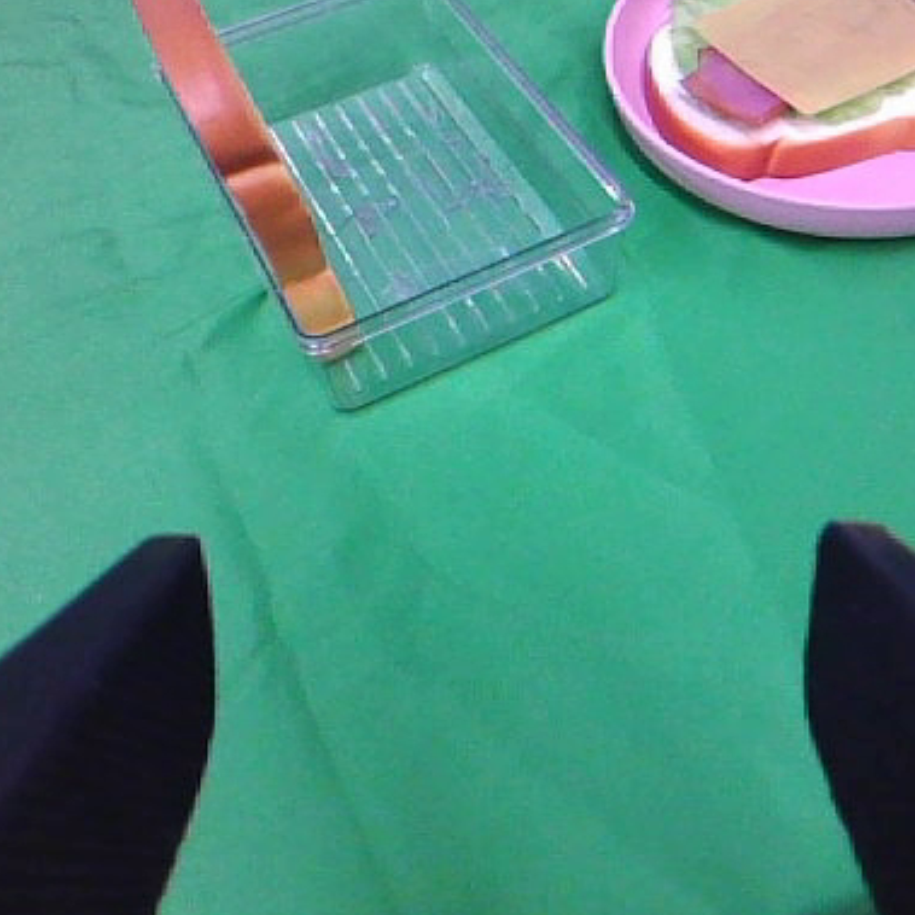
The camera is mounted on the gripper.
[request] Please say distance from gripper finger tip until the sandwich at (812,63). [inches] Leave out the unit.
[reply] 16.7
